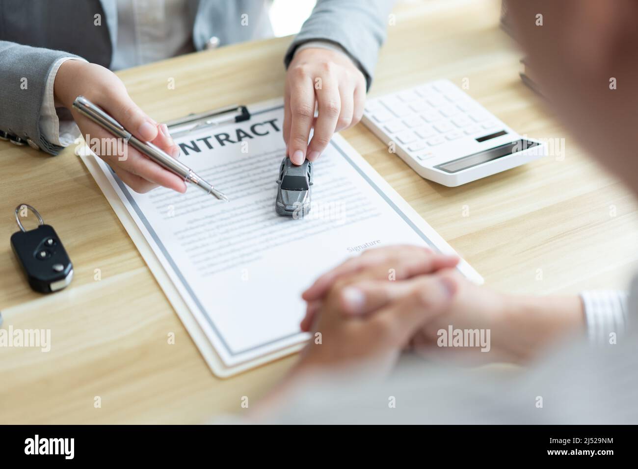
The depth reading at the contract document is 0.744 metres.
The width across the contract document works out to 0.210 metres.
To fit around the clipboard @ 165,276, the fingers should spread 0.220 metres.
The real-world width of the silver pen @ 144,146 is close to 0.009 metres.
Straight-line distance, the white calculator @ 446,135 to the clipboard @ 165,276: 0.310 metres.
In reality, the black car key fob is 0.036 metres wide.
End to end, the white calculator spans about 0.174 metres.
